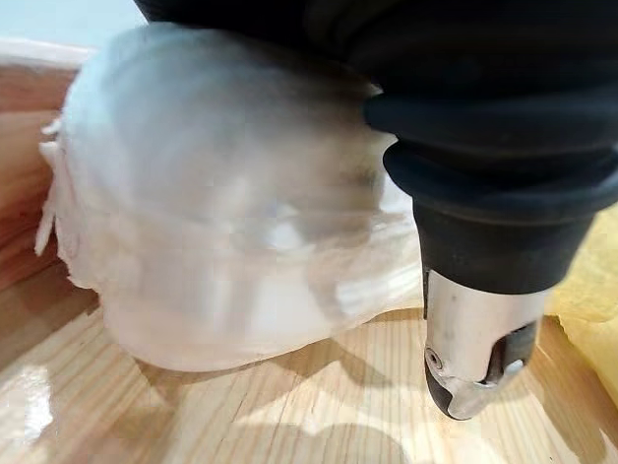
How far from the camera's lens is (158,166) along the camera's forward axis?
0.276ft

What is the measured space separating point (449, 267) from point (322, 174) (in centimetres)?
4.3

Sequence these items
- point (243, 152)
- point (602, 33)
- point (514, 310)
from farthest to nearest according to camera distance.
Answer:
point (243, 152), point (514, 310), point (602, 33)

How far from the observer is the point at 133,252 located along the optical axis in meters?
0.092

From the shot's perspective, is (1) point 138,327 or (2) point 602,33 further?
(1) point 138,327

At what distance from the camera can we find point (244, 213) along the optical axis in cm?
8.5

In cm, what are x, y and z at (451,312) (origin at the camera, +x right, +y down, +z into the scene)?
(3.2, 1.8, 6.6)

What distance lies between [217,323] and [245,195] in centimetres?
4.0

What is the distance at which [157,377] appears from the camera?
0.305 feet

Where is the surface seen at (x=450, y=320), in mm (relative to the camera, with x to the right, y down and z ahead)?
(33, 20, 67)

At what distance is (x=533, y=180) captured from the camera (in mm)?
43

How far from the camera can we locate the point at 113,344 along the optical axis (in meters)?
0.099

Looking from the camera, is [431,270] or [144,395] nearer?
[431,270]

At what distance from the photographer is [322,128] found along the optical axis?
0.275ft

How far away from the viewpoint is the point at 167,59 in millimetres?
83

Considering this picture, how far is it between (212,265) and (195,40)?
0.201ft

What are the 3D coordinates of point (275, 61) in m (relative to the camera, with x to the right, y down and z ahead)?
(-0.009, -0.046, 0.082)

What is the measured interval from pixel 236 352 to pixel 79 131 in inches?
3.15

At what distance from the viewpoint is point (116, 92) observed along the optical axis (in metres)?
0.086

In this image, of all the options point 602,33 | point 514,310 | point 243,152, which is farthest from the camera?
point 243,152

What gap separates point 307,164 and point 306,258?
27mm

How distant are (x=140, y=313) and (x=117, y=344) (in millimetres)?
14

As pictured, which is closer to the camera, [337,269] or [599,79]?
[599,79]
